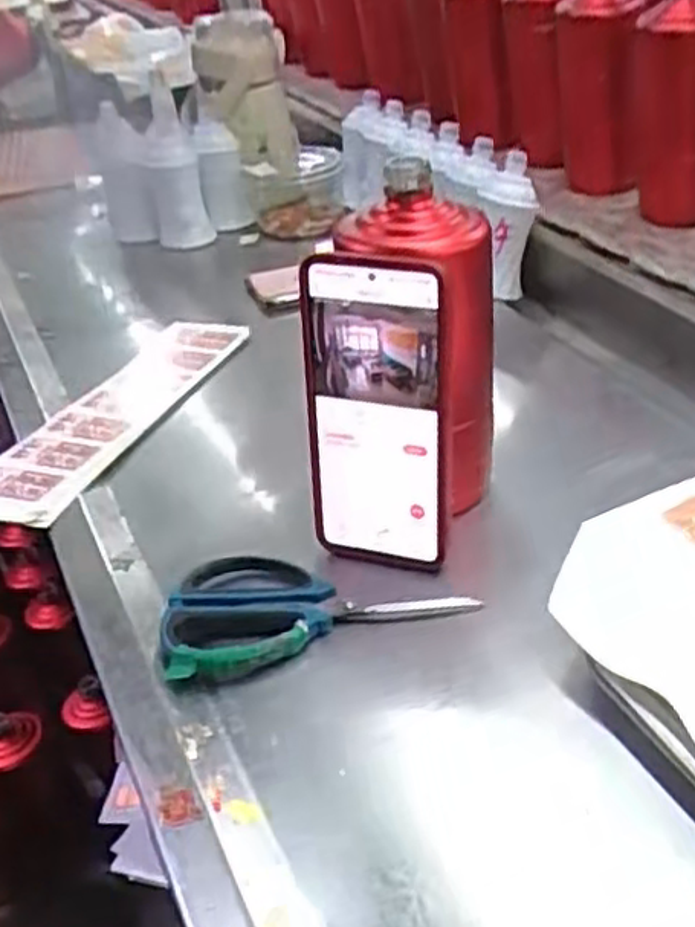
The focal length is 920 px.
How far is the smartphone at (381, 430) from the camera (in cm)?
50.1
